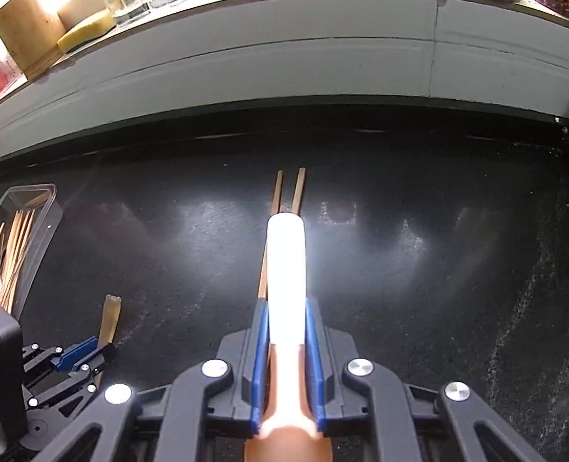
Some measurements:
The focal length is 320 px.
Tell me the distance from the viewpoint to the white-handled spoon located at <286, 264>.
a: 6.8 centimetres b: 12.8 centimetres
b
How far apart are the surface at <477, 224> and the white-handled spoon located at <286, 264> in real space, point to point?
a: 23.0 centimetres b: 13.2 centimetres
a
Please identify which of the surface at <242, 431> and the surface at <54, 41> is nearest the camera.
a: the surface at <242, 431> b: the surface at <54, 41>
a
Find the distance between the surface at <477, 224> and the camera.
a: 26.3 centimetres b: 49.3 centimetres c: 92.4 centimetres
a
How far does the camera sit from the surface at <123, 326>?
a: 12.8 centimetres b: 5.9 centimetres c: 59.3 centimetres d: 27.6 centimetres
d
Report the depth value at the surface at <160, 65>.
a: 19.0 centimetres b: 32.4 centimetres c: 11.1 centimetres d: 55.2 centimetres
b
Tell me the distance between the camera and the surface at <227, 216>.
a: 32.2 centimetres b: 70.3 centimetres
a
Say how far the surface at <123, 326> is from the surface at <160, 65>.
a: 30.2 centimetres b: 14.8 centimetres
a
